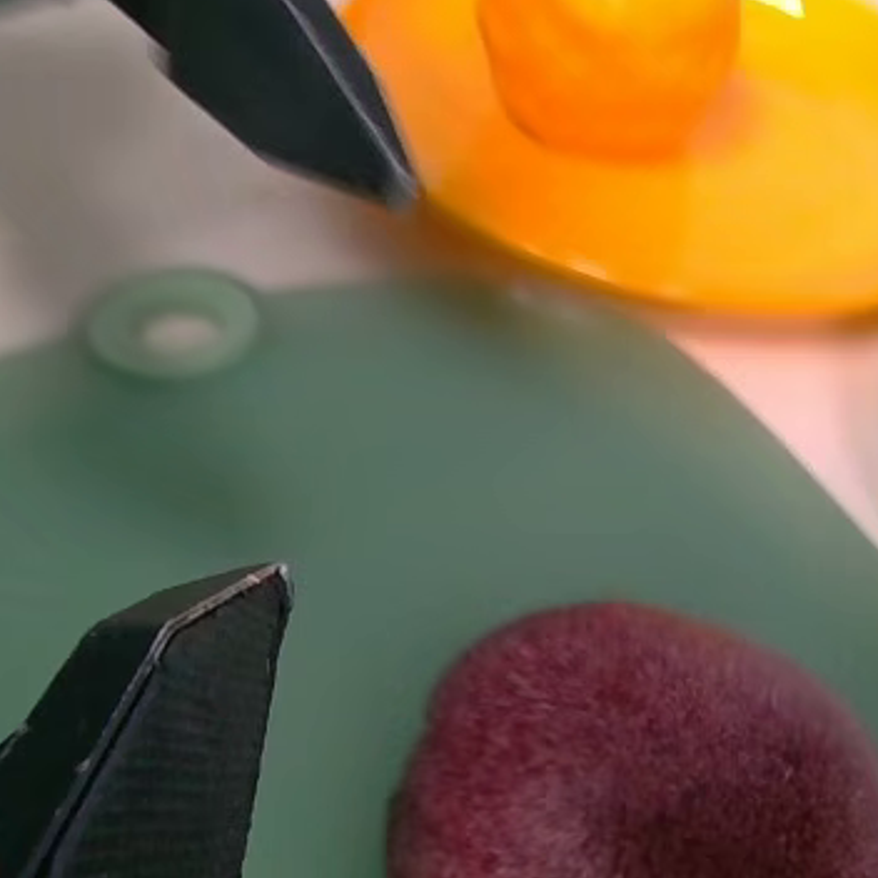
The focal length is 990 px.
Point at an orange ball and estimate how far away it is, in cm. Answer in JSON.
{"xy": [609, 18], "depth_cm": 24.9}
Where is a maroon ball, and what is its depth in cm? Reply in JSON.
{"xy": [654, 854], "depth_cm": 11.0}
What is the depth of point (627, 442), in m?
0.22
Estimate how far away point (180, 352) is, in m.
0.21
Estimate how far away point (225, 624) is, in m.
0.08
